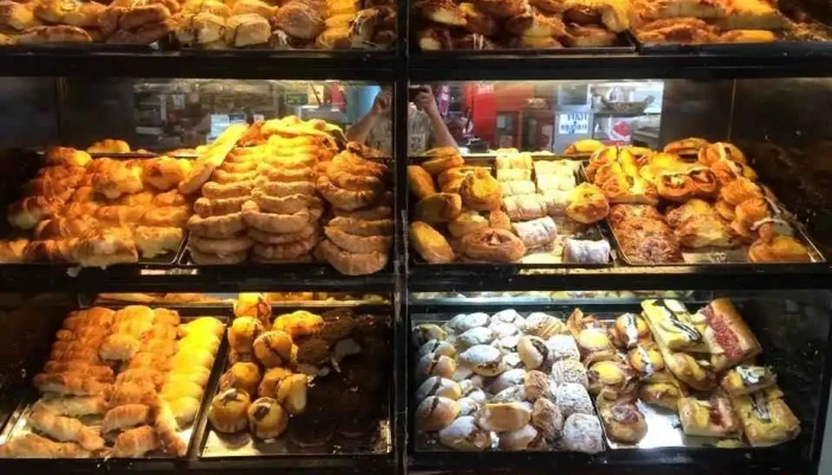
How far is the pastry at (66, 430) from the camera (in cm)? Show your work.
Edge pixels: (29, 414), (104, 444)
Actual size ≈ 22.1 cm
Size in the image = √((104 − 29)² + (444 − 414)²) = 81 px
Focal length ≈ 960 px
Distance from the camera = focal length × actual size / size in the image = 960 × 22.1 / 81 = 261.9 cm
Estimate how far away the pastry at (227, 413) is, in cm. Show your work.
Edge pixels: (229, 388), (229, 434)
Actual size ≈ 12.8 cm
Size in the image = 434 − 388 = 46 px
Distance from the camera = focal length × actual size / size in the image = 960 × 12.8 / 46 = 267.1 cm
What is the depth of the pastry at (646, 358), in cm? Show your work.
Edge pixels: (627, 360), (663, 360)
Actual size ≈ 11.0 cm
Size in the image = 663 − 627 = 36 px
Distance from the camera = focal length × actual size / size in the image = 960 × 11.0 / 36 = 293.3 cm
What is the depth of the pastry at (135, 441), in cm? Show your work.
Edge pixels: (112, 448), (157, 437)
Actual size ≈ 12.4 cm
Size in the image = √((157 − 112)² + (448 − 437)²) = 46 px
Distance from the camera = focal length × actual size / size in the image = 960 × 12.4 / 46 = 258.8 cm
